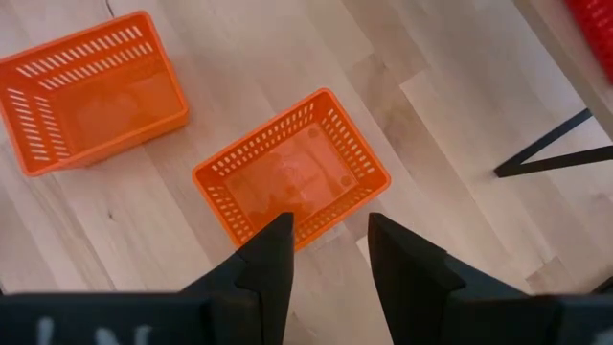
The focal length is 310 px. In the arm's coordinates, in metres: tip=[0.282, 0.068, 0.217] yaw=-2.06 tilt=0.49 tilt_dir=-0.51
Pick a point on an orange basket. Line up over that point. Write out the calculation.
Orange basket: pixel (301, 168)
Spot straight below the gripper: (313, 217)
Offset right in the image ≈ -0.013 m
Offset up in the image ≈ 0.053 m
Image right, in the arm's axes = (cos(yaw), sin(yaw)) = (cos(-2.06), sin(-2.06)) = (-0.470, -0.883)
Image up, in the arm's axes = (-sin(yaw), cos(yaw)) = (0.883, -0.470)
Move = offset right × image right + offset up × image up = -0.013 × (-0.470, -0.883) + 0.053 × (0.883, -0.470) = (0.053, -0.013) m
New position = tip + move = (0.282, 0.068) + (0.053, -0.013) = (0.335, 0.055) m
Length of the move = √(0.053² + (-0.013)²) = 0.055 m
Already lined up (within 0.02 m)? 0.055 ≥ 0.02, so no
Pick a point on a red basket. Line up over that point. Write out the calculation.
Red basket: pixel (590, 18)
Spot straight below the gripper: (313, 217)
Offset right in the image ≈ 0.186 m
Offset up in the image ≈ 0.136 m
Image right, in the arm's axes = (cos(yaw), sin(yaw)) = (cos(-2.06), sin(-2.06)) = (-0.470, -0.883)
Image up, in the arm's axes = (-sin(yaw), cos(yaw)) = (0.883, -0.470)
Move = offset right × image right + offset up × image up = 0.186 × (-0.470, -0.883) + 0.136 × (0.883, -0.470) = (0.033, -0.228) m
New position = tip + move = (0.282, 0.068) + (0.033, -0.228) = (0.315, -0.160) m
Length of the move = √(0.033² + (-0.228)²) = 0.230 m
Already lined up (within 0.02 m)? 0.230 ≥ 0.02, so no
